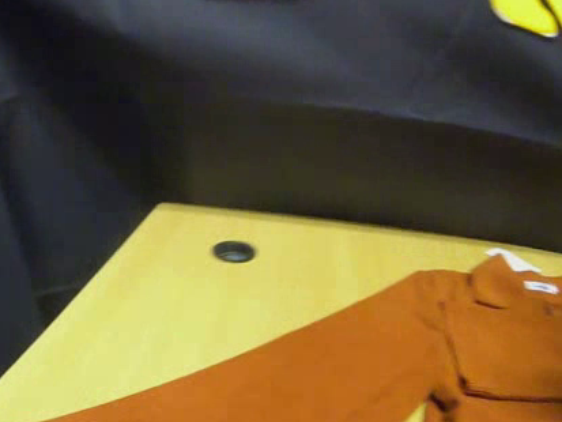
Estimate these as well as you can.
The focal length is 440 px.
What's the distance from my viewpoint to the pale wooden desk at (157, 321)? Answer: About 378 millimeters
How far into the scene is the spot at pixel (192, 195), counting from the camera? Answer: About 635 millimeters
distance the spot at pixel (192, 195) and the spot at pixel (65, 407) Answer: About 428 millimeters
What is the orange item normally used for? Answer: Wearing as clothing
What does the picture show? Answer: A rust-orange long-sleeved garment lies on a light wooden table in front of a dark cloth backdrop, with part of something yellow at the top right.
